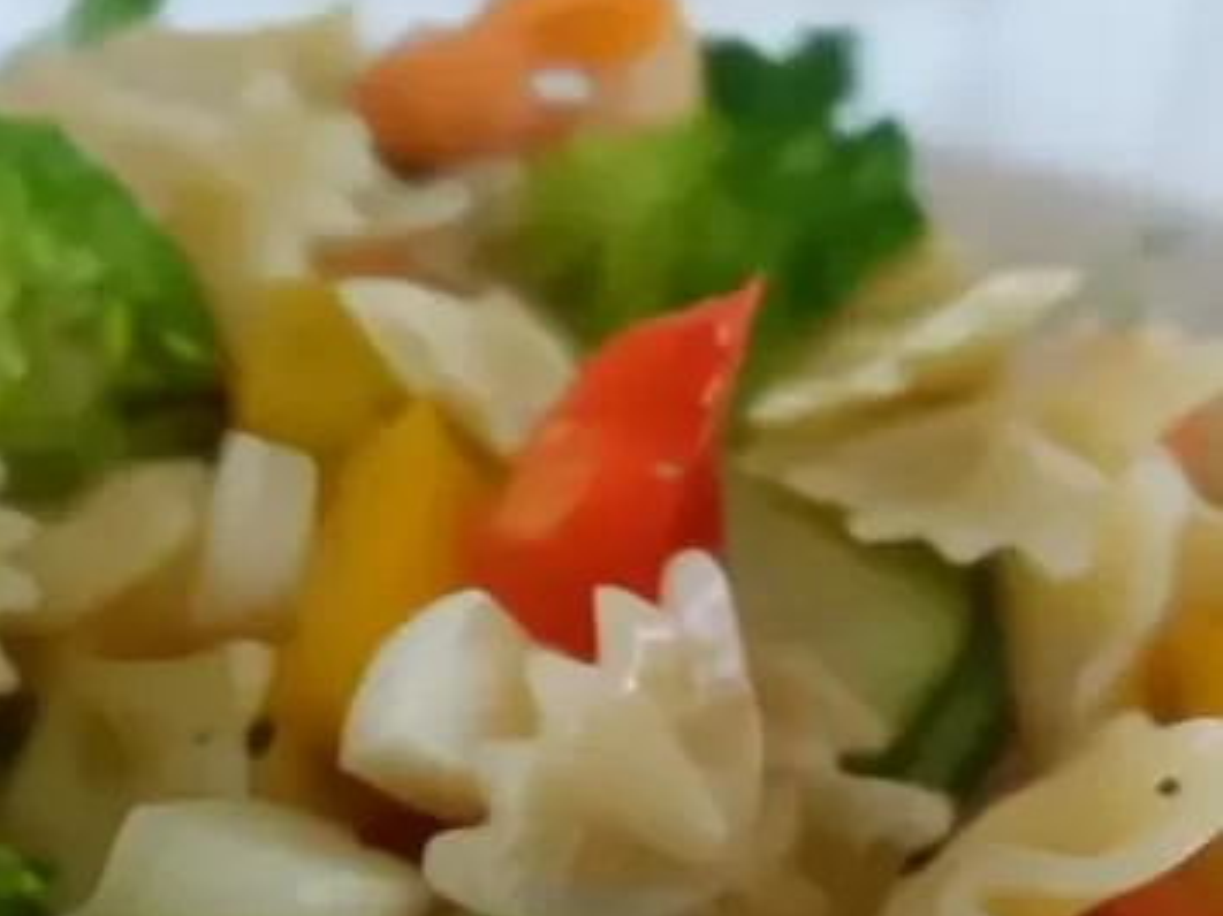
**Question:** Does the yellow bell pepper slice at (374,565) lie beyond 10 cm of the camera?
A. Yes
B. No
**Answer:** A

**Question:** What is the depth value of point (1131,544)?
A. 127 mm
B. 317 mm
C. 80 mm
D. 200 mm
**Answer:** B

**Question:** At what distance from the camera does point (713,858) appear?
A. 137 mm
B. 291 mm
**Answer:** B

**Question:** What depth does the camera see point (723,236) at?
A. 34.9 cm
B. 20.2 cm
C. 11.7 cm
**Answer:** A

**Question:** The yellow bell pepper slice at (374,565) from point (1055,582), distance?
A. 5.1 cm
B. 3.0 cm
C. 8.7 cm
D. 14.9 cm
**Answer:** A

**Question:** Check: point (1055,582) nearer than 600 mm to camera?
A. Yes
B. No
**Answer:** A

